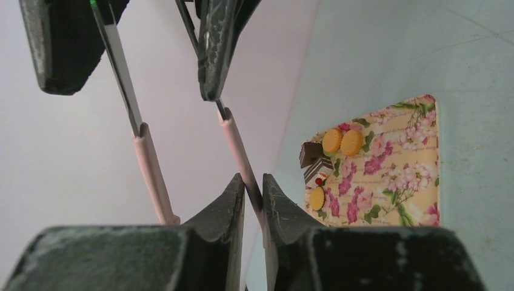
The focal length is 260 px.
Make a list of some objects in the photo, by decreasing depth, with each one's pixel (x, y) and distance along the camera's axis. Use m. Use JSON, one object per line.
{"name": "brown chocolate cube", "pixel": [310, 151], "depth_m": 0.532}
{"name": "yellow round cookie", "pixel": [317, 194], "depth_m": 0.530}
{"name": "chocolate cake slice", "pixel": [322, 167], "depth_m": 0.503}
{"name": "yellow round cookie", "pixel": [331, 140], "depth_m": 0.502}
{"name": "yellow round cookie", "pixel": [351, 142], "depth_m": 0.457}
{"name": "floral placemat", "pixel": [393, 179], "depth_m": 0.372}

